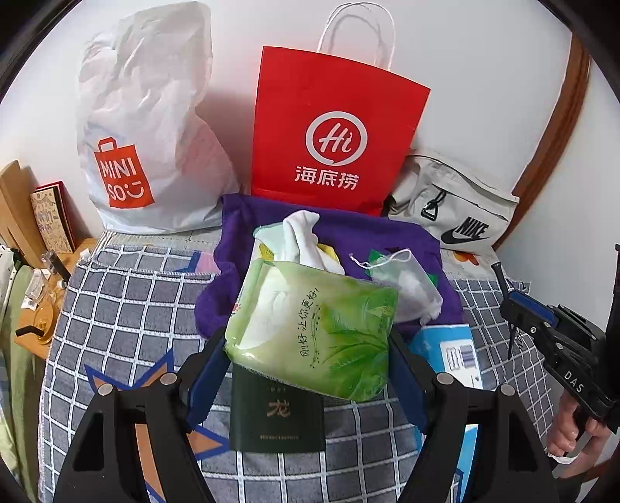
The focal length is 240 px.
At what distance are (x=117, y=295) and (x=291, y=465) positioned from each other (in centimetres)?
29.8

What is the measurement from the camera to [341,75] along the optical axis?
0.713 feet

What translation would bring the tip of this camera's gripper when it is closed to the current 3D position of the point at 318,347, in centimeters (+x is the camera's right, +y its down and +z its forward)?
(0.5, -0.1, -3.3)

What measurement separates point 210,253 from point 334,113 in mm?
258

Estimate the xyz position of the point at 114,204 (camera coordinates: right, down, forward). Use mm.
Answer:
(-265, -89, 242)

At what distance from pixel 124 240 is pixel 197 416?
35.2 centimetres

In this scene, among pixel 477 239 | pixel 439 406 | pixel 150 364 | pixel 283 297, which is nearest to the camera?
pixel 439 406

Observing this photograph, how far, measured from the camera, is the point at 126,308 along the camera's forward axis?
0.243 meters

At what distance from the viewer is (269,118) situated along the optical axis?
0.865 ft

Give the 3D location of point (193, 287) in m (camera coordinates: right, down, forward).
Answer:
(-0.147, 0.024, 0.285)

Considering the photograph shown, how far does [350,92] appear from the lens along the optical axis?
0.235m

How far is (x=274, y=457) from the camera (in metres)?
0.184

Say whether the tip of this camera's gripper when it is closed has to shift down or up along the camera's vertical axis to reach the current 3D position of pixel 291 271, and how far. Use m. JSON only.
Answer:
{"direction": "up", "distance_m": 0.034}

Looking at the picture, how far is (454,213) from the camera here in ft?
1.234

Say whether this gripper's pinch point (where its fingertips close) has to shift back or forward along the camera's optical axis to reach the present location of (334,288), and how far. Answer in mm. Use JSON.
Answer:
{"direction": "back", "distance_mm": 22}

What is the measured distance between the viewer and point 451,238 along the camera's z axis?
1.349ft

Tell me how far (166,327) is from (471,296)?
0.501 m

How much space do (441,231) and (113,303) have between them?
55.7cm

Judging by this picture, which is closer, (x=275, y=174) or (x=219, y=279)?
(x=219, y=279)

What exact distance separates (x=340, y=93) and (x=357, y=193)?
6.50 inches

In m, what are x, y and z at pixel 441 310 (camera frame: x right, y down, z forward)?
(0.204, 0.063, 0.313)

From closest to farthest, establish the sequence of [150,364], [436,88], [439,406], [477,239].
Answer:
1. [439,406]
2. [150,364]
3. [436,88]
4. [477,239]

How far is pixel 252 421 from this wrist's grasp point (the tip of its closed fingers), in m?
0.099

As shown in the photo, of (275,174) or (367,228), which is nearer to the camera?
(275,174)

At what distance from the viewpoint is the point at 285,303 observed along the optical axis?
105 millimetres

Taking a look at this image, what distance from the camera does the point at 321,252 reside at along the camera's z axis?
0.270m

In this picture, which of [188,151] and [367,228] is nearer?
[188,151]
